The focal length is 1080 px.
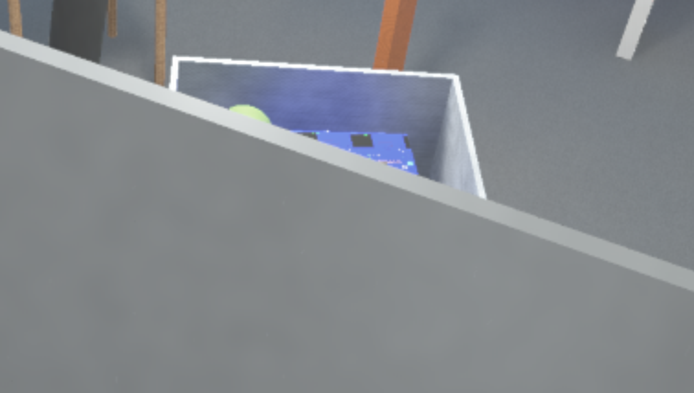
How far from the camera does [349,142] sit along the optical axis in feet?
4.708

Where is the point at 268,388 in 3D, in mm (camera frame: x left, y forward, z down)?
(70, 965, 173)

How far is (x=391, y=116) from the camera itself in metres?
1.572

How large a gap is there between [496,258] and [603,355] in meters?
0.107

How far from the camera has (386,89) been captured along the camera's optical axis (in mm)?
1539

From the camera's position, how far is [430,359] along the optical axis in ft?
2.833

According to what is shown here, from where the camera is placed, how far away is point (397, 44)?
283.1 cm

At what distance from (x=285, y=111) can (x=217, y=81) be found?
0.358 feet

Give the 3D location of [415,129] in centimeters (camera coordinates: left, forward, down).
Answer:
(-9.9, 159.0, -9.7)

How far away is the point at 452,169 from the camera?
1499mm

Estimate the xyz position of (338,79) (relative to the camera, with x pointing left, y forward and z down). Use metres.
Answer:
(0.012, 1.524, -0.163)

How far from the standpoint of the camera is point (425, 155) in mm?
1623

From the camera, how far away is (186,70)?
149.7 centimetres

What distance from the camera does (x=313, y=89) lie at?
1531 millimetres
